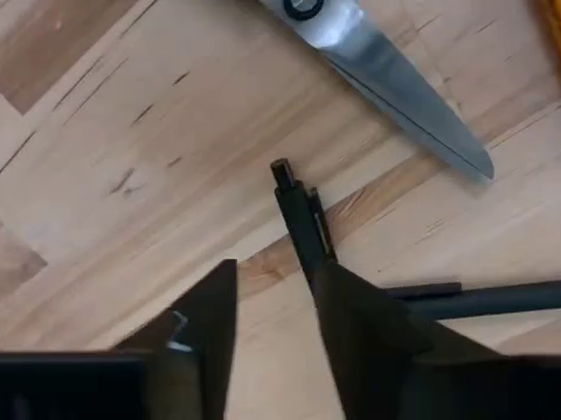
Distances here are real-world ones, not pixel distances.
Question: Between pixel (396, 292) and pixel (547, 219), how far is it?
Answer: Approx. 5.5 centimetres.

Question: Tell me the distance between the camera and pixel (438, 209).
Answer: Approx. 13.2 centimetres.

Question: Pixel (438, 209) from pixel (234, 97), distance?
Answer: Approx. 7.7 centimetres.

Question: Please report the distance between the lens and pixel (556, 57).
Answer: Approx. 11.2 centimetres.

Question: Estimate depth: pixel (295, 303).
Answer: Approx. 14.8 centimetres.

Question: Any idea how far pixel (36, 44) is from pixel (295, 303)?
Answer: Approx. 12.2 centimetres.

